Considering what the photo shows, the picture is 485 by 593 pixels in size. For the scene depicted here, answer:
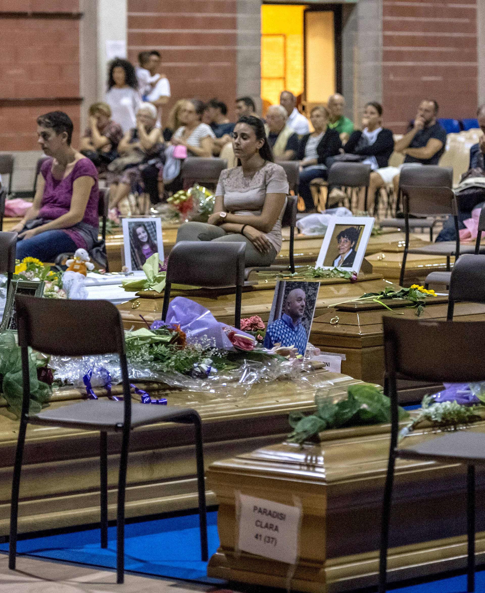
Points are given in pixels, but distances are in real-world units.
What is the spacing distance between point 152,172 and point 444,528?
12.5m

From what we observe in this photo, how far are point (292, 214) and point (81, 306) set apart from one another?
5.37 metres

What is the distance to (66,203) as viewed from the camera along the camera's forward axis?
10394mm

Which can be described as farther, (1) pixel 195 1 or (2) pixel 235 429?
(1) pixel 195 1

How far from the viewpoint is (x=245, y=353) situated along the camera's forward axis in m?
6.76

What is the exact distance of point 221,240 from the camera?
9117 mm

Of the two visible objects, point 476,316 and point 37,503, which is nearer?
point 37,503

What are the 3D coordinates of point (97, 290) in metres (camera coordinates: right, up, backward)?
(-0.70, 0.03, -9.46)

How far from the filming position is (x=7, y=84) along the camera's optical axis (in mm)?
20562

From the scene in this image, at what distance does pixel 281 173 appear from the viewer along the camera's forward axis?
935cm

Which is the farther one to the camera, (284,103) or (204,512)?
(284,103)

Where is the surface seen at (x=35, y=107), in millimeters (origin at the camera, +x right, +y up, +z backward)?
(-2217, 2026, -20834)

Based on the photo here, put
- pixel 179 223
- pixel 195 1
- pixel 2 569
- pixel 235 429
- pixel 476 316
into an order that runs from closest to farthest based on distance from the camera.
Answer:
pixel 2 569, pixel 235 429, pixel 476 316, pixel 179 223, pixel 195 1

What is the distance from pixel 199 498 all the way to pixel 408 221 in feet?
20.4

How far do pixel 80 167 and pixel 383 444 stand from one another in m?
5.36

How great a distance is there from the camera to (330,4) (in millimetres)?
24433

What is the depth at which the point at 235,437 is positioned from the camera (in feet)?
20.3

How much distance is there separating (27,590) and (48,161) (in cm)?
614

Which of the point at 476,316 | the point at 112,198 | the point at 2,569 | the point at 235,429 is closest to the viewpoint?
the point at 2,569

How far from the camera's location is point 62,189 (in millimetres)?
10402

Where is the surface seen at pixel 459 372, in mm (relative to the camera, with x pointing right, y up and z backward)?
(491, -171, -4392)

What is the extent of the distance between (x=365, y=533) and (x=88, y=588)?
0.69m

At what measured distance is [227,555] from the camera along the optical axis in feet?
16.0
